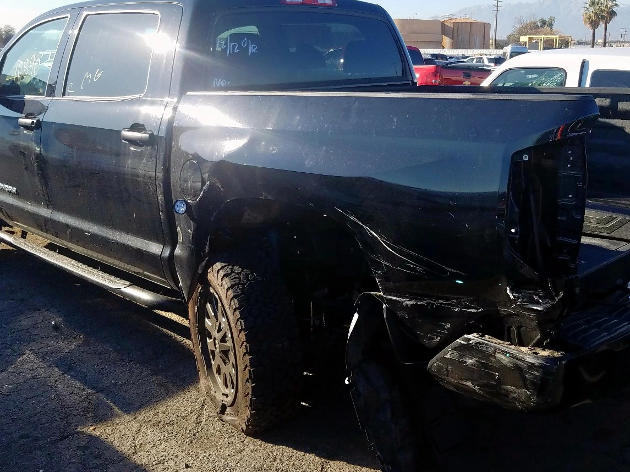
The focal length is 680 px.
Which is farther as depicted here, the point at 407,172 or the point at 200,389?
the point at 200,389

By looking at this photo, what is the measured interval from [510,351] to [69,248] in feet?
10.9

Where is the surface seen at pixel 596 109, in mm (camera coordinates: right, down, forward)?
(922, -415, 2188)

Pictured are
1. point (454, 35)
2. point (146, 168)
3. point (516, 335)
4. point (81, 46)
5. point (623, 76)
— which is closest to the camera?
point (516, 335)

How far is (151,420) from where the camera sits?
3614 millimetres

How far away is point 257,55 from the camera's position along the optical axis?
372 cm

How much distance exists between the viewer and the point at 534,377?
7.10 feet

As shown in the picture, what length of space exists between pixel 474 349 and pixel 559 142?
74 cm

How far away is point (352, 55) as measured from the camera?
428 centimetres

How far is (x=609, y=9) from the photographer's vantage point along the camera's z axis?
202 ft

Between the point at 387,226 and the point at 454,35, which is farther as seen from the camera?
the point at 454,35

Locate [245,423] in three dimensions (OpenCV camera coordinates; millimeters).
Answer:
(-333, 901, 3334)

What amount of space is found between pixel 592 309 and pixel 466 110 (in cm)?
91

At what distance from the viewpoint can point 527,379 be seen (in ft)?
7.15

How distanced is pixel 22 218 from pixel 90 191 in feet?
3.98

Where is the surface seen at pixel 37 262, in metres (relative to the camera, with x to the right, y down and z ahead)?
(-2.54, 0.24, 6.30)

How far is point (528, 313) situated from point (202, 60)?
214 centimetres

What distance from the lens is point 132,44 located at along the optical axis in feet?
12.5

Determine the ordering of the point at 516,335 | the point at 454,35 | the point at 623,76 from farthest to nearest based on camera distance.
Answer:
the point at 454,35 → the point at 623,76 → the point at 516,335

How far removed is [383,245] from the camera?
2.50m

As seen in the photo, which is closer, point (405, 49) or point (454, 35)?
point (405, 49)

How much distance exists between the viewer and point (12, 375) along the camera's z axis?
4109mm

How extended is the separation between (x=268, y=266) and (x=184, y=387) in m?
1.14
